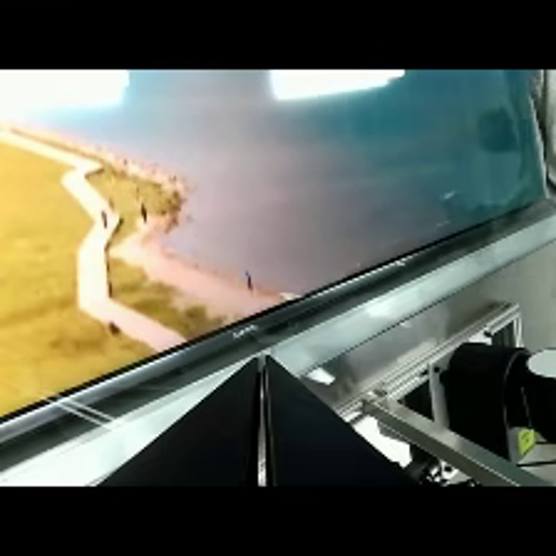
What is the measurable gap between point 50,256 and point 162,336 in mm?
115

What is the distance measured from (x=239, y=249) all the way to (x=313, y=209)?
0.345 feet

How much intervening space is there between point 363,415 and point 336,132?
0.949 ft

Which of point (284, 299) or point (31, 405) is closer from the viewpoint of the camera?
point (31, 405)

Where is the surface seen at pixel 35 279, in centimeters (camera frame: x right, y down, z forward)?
(-15.2, -0.6, 40.6)

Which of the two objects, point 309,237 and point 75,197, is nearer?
point 75,197

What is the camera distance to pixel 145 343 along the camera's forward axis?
473mm

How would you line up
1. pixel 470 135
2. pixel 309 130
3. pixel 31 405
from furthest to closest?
pixel 470 135 > pixel 309 130 > pixel 31 405

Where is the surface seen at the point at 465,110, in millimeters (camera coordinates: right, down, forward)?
(266, -229, 770)

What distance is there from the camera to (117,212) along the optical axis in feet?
1.452

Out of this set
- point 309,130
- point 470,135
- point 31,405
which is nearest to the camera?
point 31,405

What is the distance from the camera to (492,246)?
820 mm

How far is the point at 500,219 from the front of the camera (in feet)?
2.829

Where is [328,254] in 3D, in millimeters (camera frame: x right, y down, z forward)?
(72, -34, 615)

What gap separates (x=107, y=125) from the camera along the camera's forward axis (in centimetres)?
43.0

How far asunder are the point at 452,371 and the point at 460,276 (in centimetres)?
12.9

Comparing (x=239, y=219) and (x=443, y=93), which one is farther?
(x=443, y=93)

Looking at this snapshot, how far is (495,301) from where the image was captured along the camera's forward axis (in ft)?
2.752

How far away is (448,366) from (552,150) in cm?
46.6

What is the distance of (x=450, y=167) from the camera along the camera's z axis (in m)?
0.760

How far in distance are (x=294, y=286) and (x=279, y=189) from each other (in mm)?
96

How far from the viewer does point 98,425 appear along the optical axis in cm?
43.2

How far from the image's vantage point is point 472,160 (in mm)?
796
